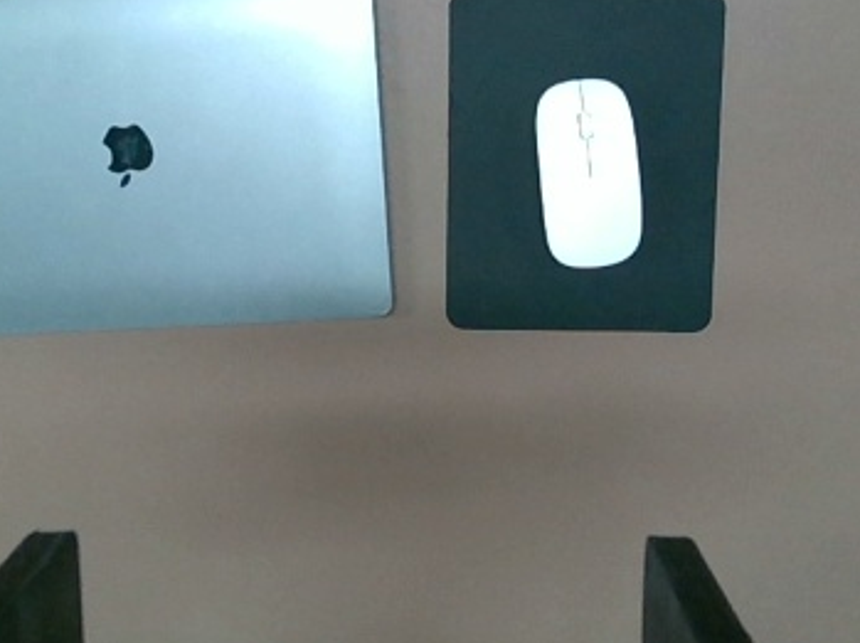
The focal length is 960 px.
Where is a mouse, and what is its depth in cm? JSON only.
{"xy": [587, 171], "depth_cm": 57.4}
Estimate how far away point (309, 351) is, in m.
0.603
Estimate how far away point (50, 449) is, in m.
0.619
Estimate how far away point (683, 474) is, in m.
0.603
